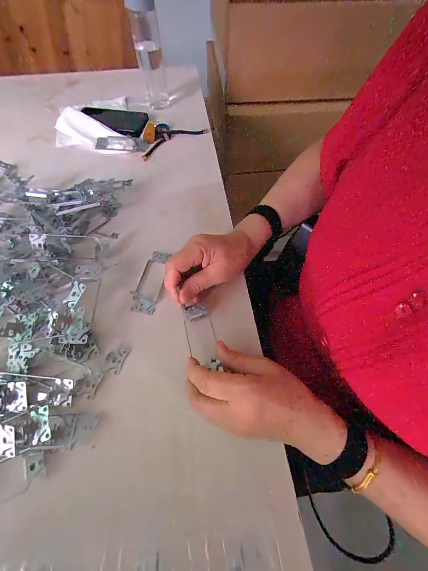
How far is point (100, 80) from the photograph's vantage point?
61.5cm

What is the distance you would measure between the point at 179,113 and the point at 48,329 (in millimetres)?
592

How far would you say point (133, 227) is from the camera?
414 millimetres

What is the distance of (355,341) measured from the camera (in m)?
0.289

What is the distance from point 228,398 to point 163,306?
0.158m

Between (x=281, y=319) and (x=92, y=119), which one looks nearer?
(x=281, y=319)

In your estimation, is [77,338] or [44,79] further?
[44,79]

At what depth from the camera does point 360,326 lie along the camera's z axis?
289 mm

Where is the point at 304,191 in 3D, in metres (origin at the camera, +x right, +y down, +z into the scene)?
(0.133, -0.138, 0.352)

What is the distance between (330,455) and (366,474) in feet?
0.116

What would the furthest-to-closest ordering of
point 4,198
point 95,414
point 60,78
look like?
point 60,78
point 4,198
point 95,414

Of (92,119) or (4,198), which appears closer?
(4,198)

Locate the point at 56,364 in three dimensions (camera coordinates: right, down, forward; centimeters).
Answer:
(-19.7, 9.9, 29.8)

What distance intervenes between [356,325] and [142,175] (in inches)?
17.69

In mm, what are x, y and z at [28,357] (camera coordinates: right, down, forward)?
(-225, 87, 290)

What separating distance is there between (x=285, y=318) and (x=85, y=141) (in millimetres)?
538

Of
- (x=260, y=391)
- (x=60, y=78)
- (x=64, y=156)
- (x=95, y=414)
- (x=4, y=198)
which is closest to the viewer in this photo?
(x=260, y=391)

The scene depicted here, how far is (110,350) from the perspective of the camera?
1.025 feet

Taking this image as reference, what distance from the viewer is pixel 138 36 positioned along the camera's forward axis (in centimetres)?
55.3

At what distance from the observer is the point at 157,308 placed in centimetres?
34.1

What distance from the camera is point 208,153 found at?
0.494 m

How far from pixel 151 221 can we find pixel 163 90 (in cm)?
41.9

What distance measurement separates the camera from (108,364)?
0.303 metres
